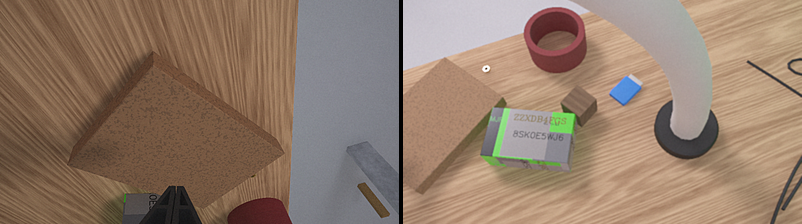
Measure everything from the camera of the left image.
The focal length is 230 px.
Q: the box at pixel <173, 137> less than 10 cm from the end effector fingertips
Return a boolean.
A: true
